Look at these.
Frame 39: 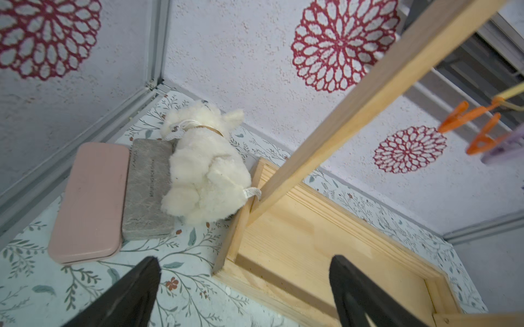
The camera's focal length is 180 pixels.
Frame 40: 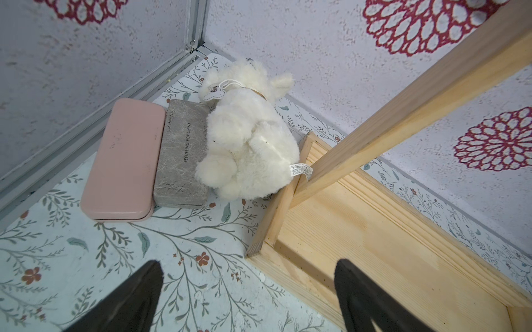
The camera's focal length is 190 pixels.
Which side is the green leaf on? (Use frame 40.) left
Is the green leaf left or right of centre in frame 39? left
